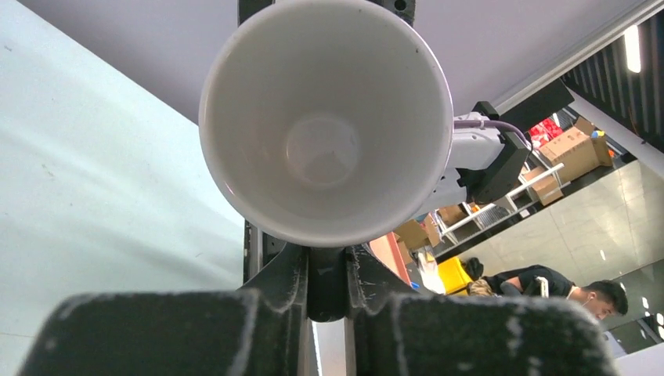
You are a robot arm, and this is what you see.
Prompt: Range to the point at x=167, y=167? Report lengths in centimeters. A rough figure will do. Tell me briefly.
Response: Roughly 52 centimeters from the viewpoint.

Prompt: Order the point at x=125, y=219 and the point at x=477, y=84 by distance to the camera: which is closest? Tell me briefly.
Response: It's the point at x=125, y=219.

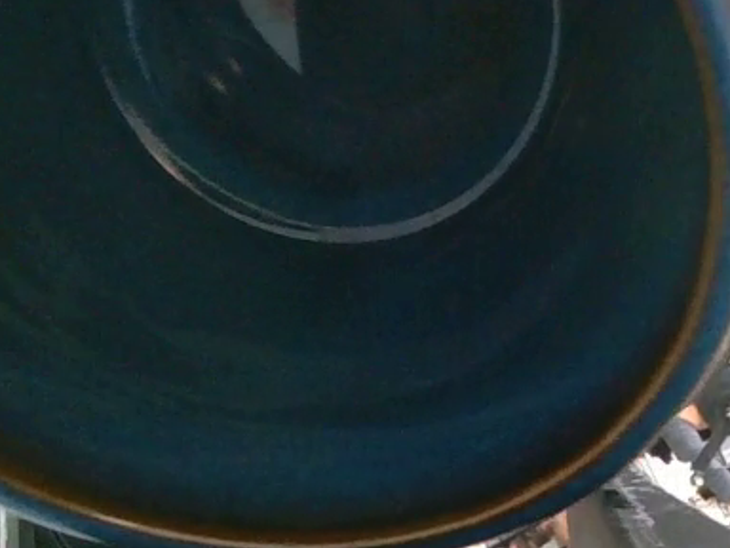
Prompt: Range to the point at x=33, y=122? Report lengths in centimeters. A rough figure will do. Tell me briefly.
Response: Roughly 9 centimeters from the viewpoint.

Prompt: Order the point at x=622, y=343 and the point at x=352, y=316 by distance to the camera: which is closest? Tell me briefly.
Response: It's the point at x=622, y=343.

